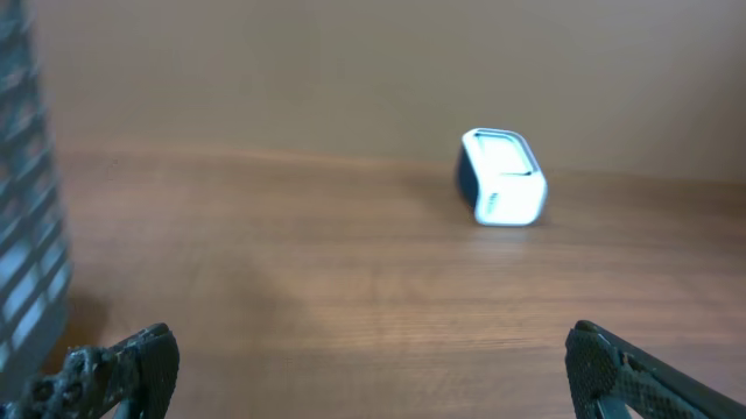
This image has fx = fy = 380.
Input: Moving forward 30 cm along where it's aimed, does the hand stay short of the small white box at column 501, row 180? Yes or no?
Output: yes
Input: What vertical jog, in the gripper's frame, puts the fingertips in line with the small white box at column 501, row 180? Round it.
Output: down: 10 cm
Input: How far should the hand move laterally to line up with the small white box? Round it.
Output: right: 16 cm
